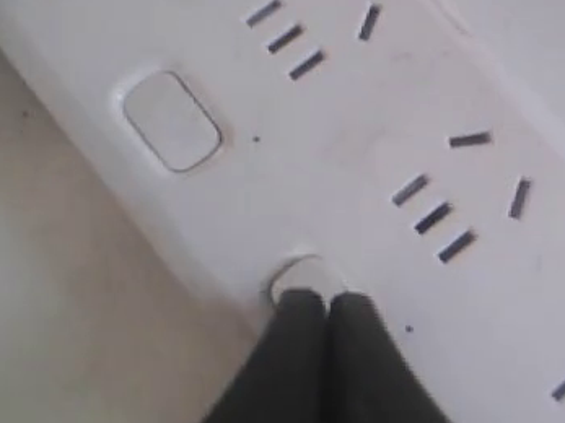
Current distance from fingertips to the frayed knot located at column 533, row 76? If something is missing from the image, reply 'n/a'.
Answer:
n/a
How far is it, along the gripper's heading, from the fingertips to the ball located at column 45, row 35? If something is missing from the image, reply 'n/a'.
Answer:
n/a
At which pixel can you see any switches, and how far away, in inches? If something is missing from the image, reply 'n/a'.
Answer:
column 175, row 122, 5.5 inches
